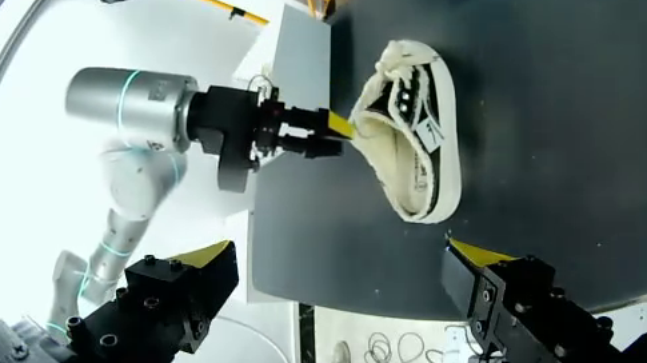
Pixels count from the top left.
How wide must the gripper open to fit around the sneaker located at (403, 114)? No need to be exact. Around 0.12 metres, I'd say.
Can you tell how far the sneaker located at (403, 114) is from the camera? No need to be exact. Roughly 0.29 metres.
